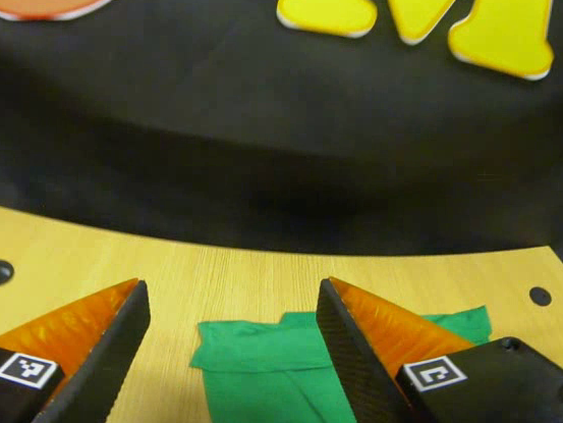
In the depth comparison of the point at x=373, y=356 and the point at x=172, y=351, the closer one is the point at x=373, y=356.
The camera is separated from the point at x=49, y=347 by 0.069 m.
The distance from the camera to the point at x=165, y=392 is 0.280 m.
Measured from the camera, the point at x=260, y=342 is 0.356 m away.
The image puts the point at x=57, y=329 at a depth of 0.079 m.
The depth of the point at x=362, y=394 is 0.081 m.
